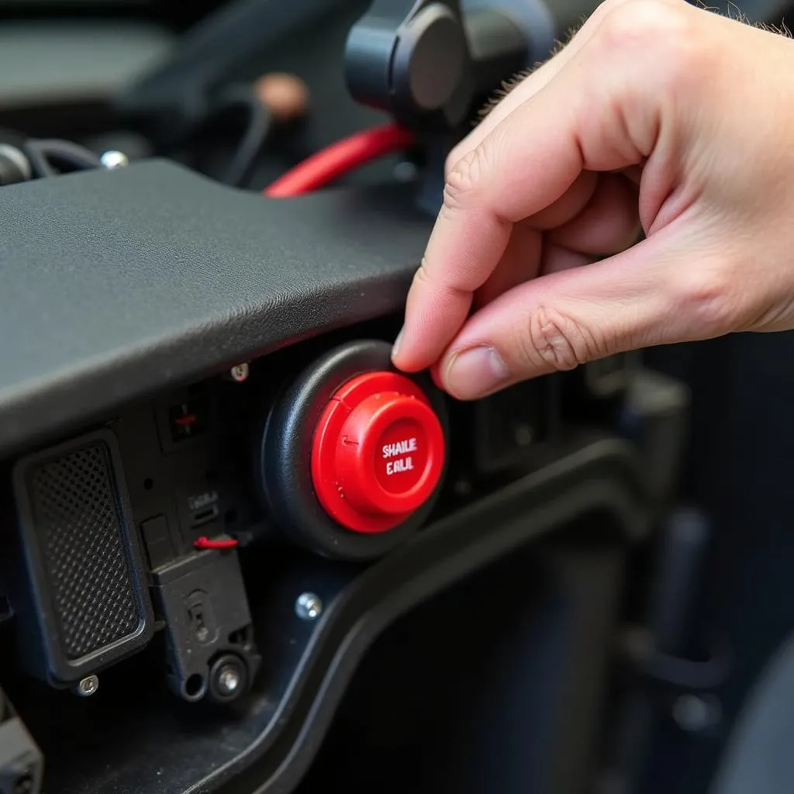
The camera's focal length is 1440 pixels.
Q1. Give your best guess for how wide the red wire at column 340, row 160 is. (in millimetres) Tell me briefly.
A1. I'd put it at 11 millimeters.

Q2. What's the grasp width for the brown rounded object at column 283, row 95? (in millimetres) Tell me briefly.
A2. Looks like 24 millimeters.

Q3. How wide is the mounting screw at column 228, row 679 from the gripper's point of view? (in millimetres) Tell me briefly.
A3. I'd say 14 millimeters.

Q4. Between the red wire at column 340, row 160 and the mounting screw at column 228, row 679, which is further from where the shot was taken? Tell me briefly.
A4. The red wire is farther.

